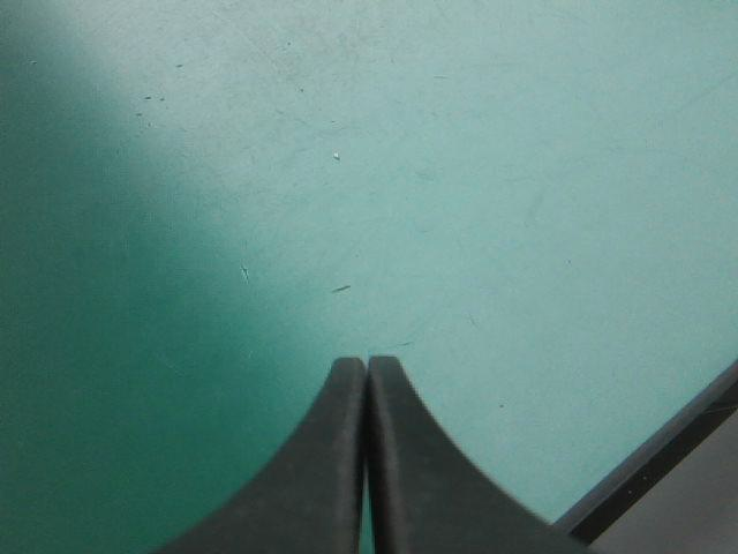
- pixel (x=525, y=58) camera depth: 301 millimetres
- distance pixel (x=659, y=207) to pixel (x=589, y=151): 40 millimetres
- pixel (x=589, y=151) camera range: 270 millimetres
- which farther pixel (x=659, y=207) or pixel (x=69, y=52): pixel (x=69, y=52)
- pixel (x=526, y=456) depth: 216 millimetres
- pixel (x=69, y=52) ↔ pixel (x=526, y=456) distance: 344 millimetres
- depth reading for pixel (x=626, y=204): 255 millimetres
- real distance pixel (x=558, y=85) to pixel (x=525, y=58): 25 millimetres
